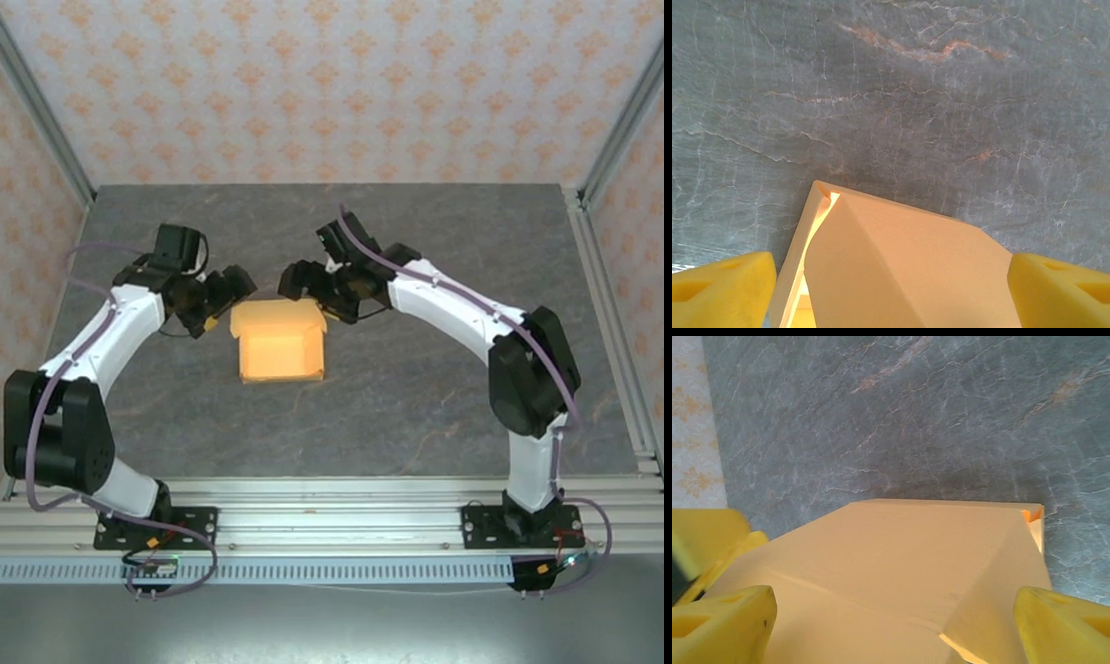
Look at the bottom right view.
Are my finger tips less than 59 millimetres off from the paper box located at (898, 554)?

Yes.

